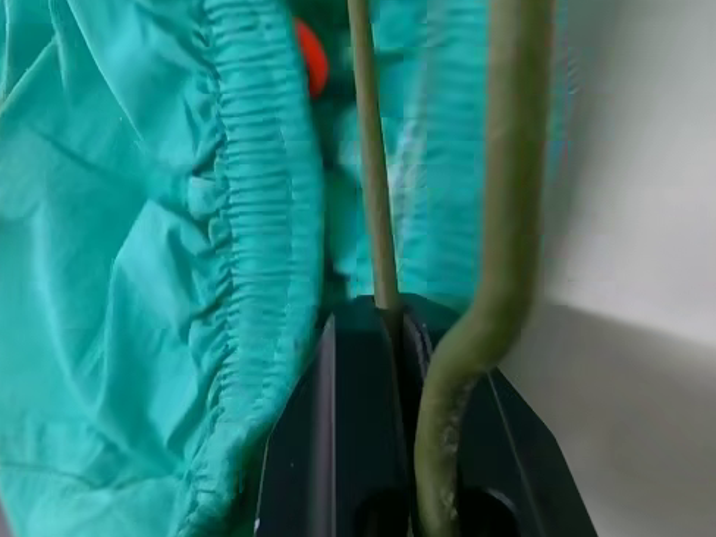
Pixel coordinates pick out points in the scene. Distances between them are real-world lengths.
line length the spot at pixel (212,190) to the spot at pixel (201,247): 1.2 cm
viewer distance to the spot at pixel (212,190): 10.9 cm
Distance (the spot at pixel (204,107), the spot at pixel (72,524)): 9.7 cm
